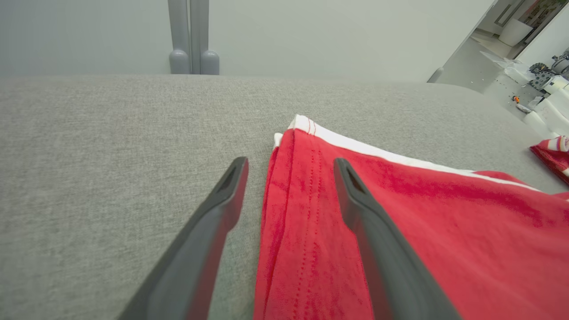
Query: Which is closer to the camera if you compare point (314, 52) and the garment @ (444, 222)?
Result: The garment @ (444, 222)
